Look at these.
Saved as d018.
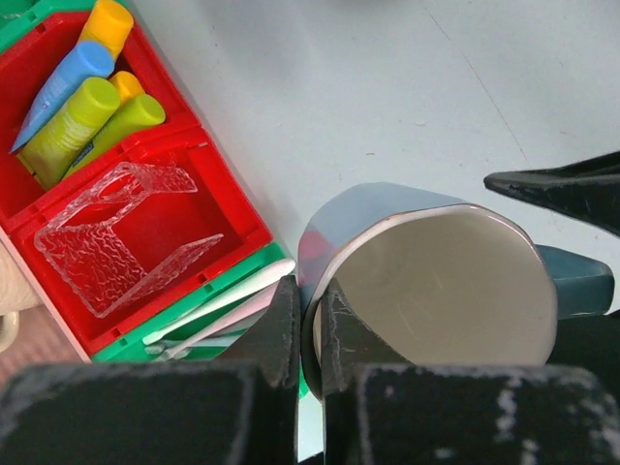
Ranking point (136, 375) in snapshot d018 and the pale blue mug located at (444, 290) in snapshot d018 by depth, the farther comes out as the pale blue mug located at (444, 290) in snapshot d018.
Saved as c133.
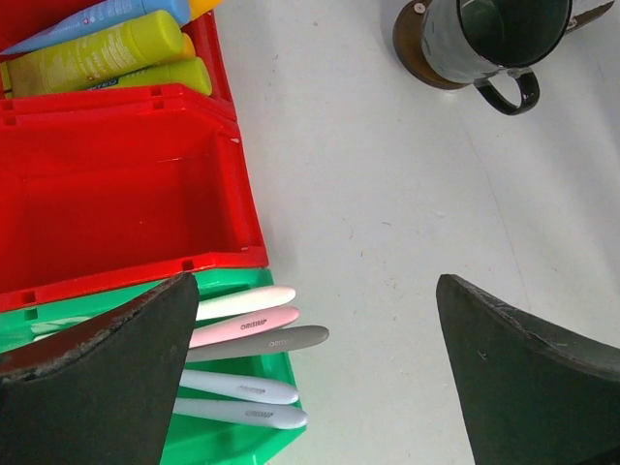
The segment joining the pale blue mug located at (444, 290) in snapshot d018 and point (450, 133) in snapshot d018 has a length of 261 millimetres.
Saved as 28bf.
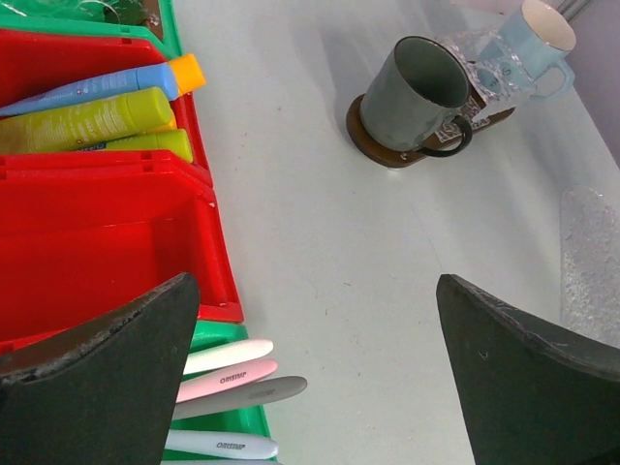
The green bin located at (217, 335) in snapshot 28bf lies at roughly 288 millimetres from the camera.
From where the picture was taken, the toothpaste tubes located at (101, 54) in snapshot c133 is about 286 millimetres away.
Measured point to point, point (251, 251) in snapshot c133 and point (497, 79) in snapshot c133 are 322 millimetres apart.
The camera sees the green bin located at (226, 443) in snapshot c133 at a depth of 273 millimetres.
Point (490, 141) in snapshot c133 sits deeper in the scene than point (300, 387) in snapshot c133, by 89 millimetres.
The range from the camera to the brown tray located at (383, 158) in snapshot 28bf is 459 millimetres.
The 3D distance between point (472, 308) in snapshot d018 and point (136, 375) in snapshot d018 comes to 141 millimetres.
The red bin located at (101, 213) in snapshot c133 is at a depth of 332 millimetres.
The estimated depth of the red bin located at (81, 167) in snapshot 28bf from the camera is 287 millimetres.
